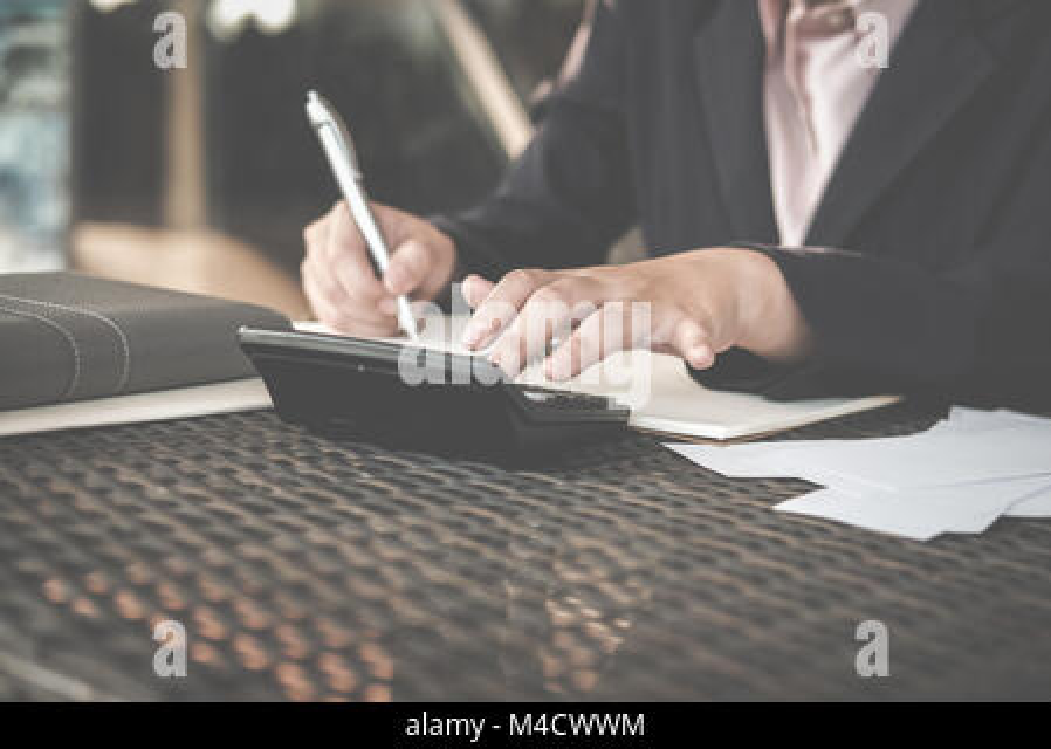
1. Tell me the distance from the camera to the spot at [768, 605]. (in meters) Reply in plain English.
The spot at [768, 605] sits about 0.565 meters away.
2. What's the z-distance of the silver pen at pixel [354, 193] from the camera in meters? Reply in plain English.
That's 0.916 meters.
3. Tell me if the black calculator at pixel [422, 399] is nearer to the camera than 1 meter. Return a boolean.
True
4. Not the pixel distance, the real one: how far is the silver pen at pixel [354, 193] from the spot at [768, 605] in meters? Reply in plain English.
About 0.431 meters, straight-line.
5. Depth reading at the spot at [1003, 38] in meters? Reply in plain English.
1.029 meters, roughly.
